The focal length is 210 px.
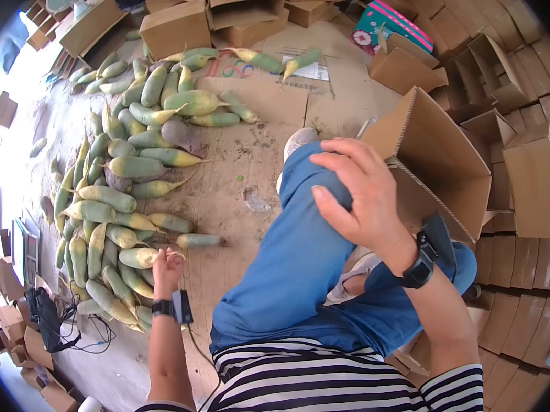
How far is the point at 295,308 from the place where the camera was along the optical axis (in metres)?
0.285

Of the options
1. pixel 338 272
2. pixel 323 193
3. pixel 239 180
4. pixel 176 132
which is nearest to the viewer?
pixel 323 193

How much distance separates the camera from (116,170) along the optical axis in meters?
0.480

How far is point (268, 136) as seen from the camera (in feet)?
2.289

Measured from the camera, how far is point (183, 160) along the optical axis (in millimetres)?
625

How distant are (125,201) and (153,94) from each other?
14.46 inches

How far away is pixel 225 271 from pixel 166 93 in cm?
65.0

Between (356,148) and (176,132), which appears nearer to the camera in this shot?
(356,148)

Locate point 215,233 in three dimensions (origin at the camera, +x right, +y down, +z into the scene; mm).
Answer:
(-190, 88, 661)

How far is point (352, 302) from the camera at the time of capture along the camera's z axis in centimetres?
44.8

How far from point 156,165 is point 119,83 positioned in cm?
51.8

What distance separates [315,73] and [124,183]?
82.0cm

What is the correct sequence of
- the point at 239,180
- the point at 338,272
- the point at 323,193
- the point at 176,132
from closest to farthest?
1. the point at 323,193
2. the point at 338,272
3. the point at 176,132
4. the point at 239,180

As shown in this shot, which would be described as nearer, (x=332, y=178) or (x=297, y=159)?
(x=332, y=178)

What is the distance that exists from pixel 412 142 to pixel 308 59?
1.761 ft

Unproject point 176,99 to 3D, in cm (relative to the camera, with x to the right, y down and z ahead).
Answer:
(-30.1, -32.8, 53.7)

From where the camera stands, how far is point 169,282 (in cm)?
40.2

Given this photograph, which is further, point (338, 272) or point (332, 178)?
point (338, 272)

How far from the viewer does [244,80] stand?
663 millimetres

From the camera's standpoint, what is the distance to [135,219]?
55.4 centimetres

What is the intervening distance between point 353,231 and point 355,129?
0.663m

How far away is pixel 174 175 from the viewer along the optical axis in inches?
26.12

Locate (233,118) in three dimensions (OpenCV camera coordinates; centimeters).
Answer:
(-13.9, -29.2, 65.5)
